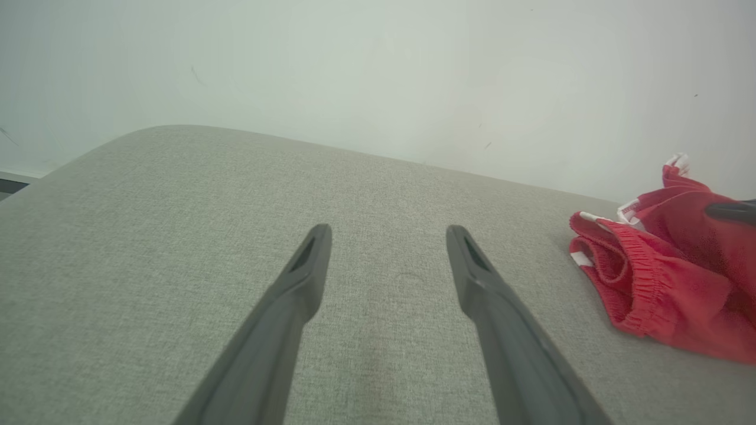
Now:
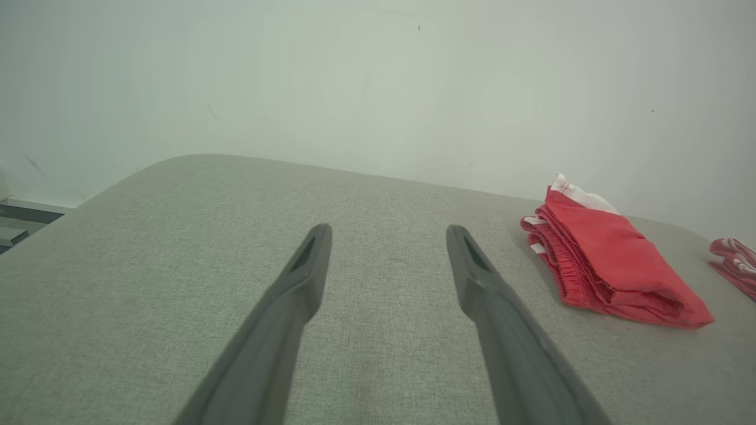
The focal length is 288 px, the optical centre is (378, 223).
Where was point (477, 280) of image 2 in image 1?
on the gripper
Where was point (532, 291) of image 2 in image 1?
[578, 319]
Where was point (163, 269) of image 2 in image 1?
[104, 284]
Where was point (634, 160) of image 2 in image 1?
[668, 149]
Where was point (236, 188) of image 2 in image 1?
[213, 170]
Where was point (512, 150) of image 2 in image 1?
[536, 131]
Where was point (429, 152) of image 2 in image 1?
[443, 130]
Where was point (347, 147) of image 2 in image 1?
[350, 121]
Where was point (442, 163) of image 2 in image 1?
[456, 143]
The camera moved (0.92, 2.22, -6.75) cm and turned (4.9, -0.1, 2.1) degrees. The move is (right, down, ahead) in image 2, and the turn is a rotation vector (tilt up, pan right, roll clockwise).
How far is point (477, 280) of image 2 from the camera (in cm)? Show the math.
Match in image 1: it moves with the camera, so can't triangulate
Estimated depth: about 7.9 cm
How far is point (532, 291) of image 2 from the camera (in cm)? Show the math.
Match in image 1: (578, 319)
Lens distortion: small
With the camera's turn undone = (578, 319) rotated by (-4.9, 0.1, -2.1) degrees = (589, 340)
Disparity in x = 589 - 532 = 57 px
Pixels from centre = 589 - 378 = 211 px
Depth = (focal length * move right - pixels from centre * move ahead) / disparity = (288 * 0.92 - 211 * (-6.75)) / 57 = (264.96 - (-1424.25)) / 57 = 1689.21 / 57 = 29.6 cm
